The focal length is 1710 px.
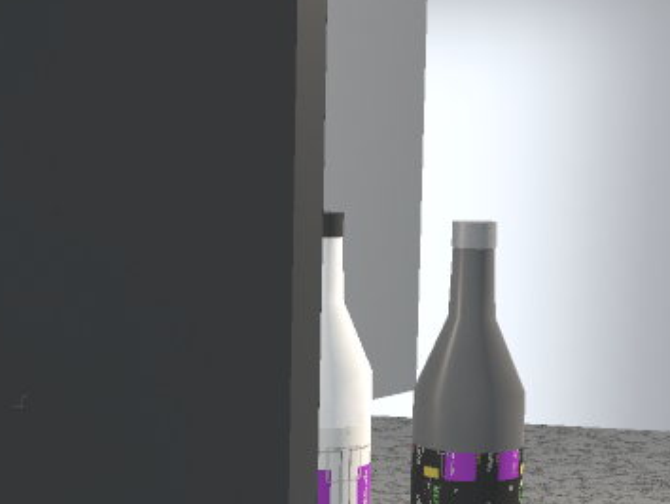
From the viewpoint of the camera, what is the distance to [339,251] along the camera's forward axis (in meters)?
1.238

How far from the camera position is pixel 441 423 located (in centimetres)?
114.3

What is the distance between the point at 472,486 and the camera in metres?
1.140

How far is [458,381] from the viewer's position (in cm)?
114.1
